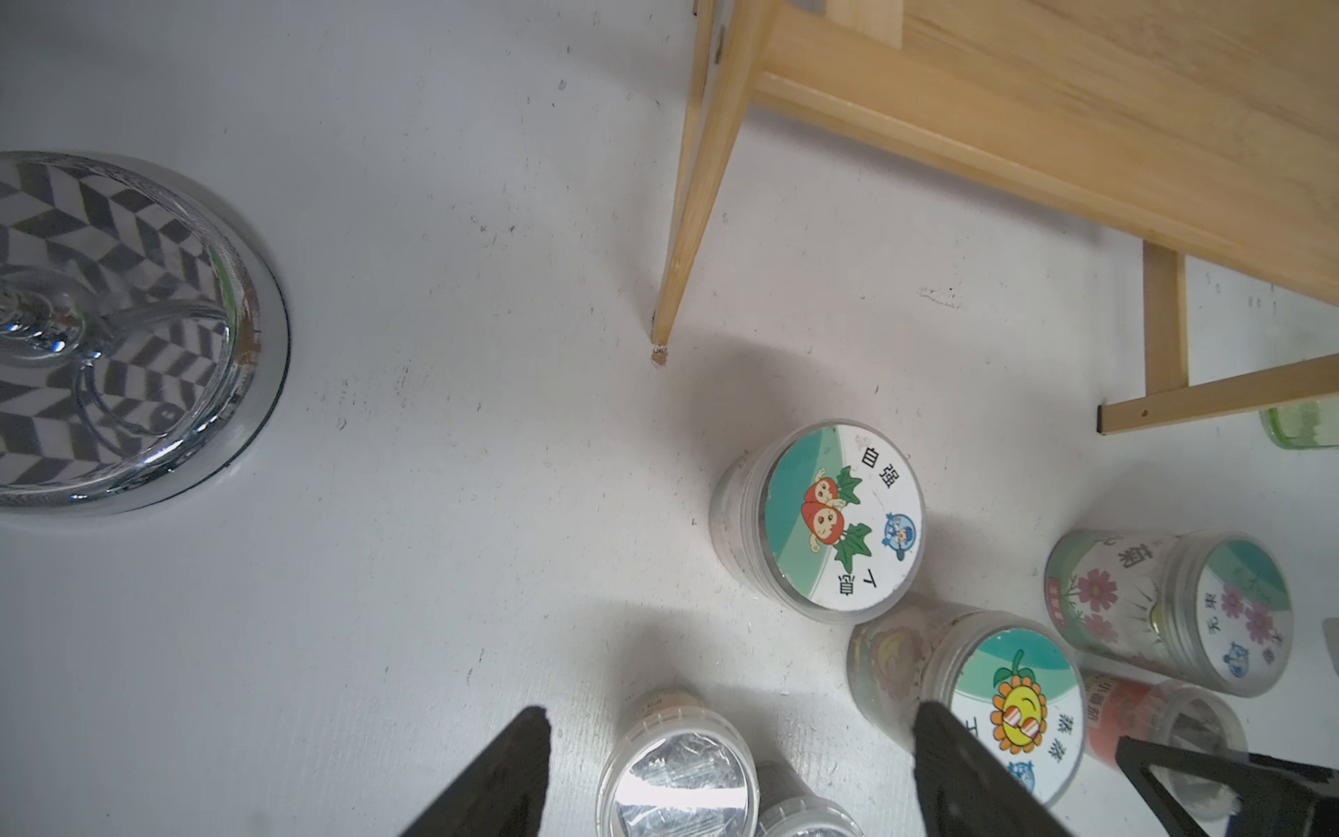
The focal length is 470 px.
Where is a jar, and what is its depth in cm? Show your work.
Position in the image: (1178, 605)
Edge pixels: (1155, 671), (1184, 534)
Apparent size = sqrt((1184 - 1155)^2 + (671 - 534)^2) = 140 px
Physical size: about 7.6 cm
Distance = focal length * physical size / apparent size = 470 * 7.6 / 140 = 25.5 cm
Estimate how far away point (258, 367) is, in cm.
21.5
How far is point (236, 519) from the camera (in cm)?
21.9
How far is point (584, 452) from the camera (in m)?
0.260
